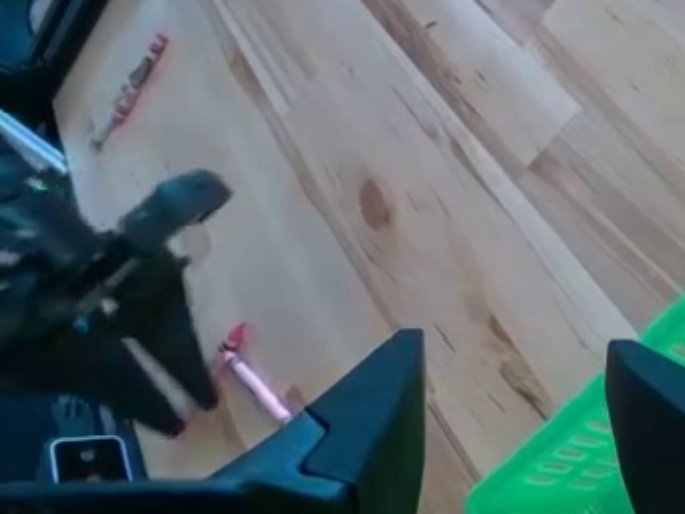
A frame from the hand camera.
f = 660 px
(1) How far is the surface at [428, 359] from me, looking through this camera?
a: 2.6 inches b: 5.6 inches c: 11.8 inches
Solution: c
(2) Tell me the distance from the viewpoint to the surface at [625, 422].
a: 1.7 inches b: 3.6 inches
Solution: b
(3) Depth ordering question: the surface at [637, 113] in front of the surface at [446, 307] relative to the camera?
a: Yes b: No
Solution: a
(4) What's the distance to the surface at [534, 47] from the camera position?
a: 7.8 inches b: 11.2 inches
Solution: b
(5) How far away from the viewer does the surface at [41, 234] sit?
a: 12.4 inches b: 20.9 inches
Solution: a
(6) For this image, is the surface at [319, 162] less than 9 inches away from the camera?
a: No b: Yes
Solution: a
